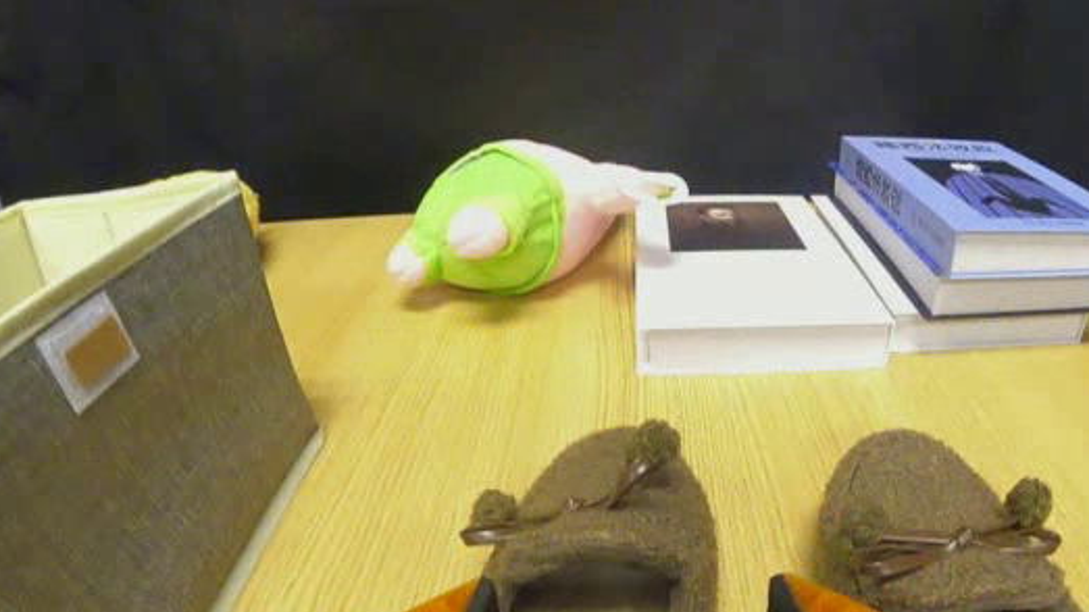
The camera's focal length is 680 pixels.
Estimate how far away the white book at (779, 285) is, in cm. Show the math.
Physical span ~ 16.3 cm
Edges: (636, 285), (867, 285)
Apparent span = 867 - 636 = 231 px
Depth = focal length * physical span / apparent span = 680 * 16.3 / 231 = 48.0 cm
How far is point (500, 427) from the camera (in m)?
0.38
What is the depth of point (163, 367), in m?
0.22
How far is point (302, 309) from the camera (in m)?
0.54
